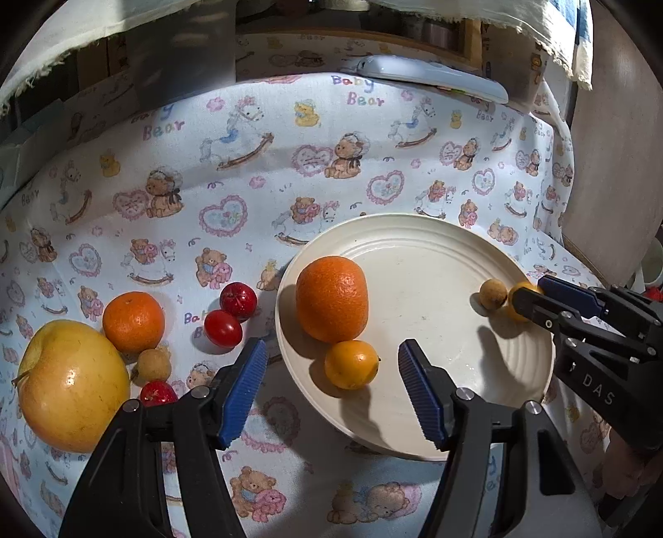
The direct distance between the spot at pixel (337, 324) and the plate seen at (435, 265) works out to 4.5 inches.
Measured from the camera, the spot at pixel (301, 313) is 5.1 inches away.
The Euclidean distance from the spot at pixel (417, 476) to the spot at pixel (203, 318) measures 6.9 inches.
Measured in 3D, the distance from the spot at pixel (224, 389) to the spot at pixel (301, 313) is 2.4 inches.
The estimated depth of the plate seen at (435, 265) from the camera is 7.7 inches.
From the lens, the spot at pixel (224, 389) is about 2.9 inches away.
The actual distance between the spot at pixel (333, 421) and the spot at pixel (201, 344) is close to 4.2 inches.
The range from the camera to the spot at pixel (201, 344) is 6.1 inches.
